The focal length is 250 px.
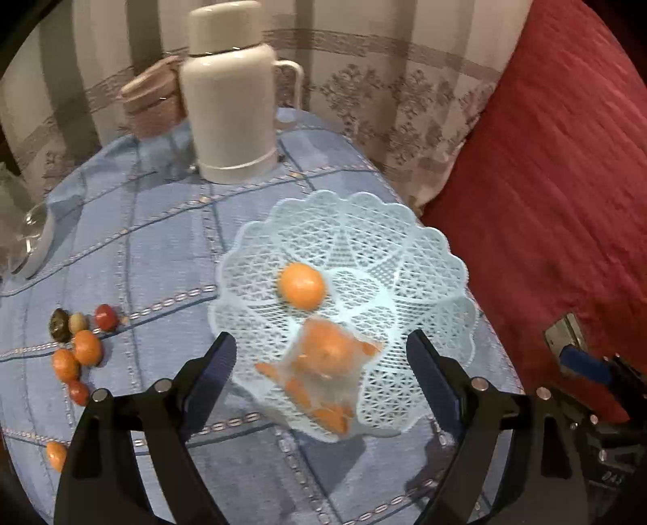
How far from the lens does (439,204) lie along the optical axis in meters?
0.99

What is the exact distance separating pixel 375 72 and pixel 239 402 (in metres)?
0.71

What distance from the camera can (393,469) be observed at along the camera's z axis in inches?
6.12

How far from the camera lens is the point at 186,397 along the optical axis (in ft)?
0.22

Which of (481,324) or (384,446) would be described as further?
(481,324)

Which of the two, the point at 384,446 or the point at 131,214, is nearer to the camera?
the point at 384,446

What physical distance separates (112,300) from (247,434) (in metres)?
0.21

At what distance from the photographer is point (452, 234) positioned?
0.97 metres

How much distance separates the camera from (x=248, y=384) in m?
0.15

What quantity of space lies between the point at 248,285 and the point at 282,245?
53 mm

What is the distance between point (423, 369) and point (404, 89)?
0.66m

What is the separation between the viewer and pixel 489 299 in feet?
2.79

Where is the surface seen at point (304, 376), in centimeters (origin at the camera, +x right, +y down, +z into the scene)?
(-1.1, 7.5, 15.7)

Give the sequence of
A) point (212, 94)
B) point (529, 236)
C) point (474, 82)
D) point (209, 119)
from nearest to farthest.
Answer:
point (212, 94)
point (209, 119)
point (474, 82)
point (529, 236)

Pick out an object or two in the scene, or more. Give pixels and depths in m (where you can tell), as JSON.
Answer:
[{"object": "pink lidded container", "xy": [150, 101], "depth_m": 0.190}, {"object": "pale blue lace-pattern basket", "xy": [404, 250]}, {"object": "glass dish", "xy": [32, 238]}, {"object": "white thermos jug", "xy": [231, 101], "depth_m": 0.221}, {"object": "red cushion", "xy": [546, 202]}]

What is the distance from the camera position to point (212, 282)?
236 mm

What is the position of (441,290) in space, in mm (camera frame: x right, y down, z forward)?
(115, 24, 217)

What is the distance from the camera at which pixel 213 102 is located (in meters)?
0.22
